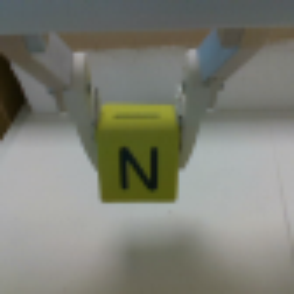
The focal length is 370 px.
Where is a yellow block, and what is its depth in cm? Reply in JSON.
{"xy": [138, 145], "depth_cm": 18.9}
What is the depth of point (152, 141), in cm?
18.8
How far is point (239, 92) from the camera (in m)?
0.285
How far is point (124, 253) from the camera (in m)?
0.213
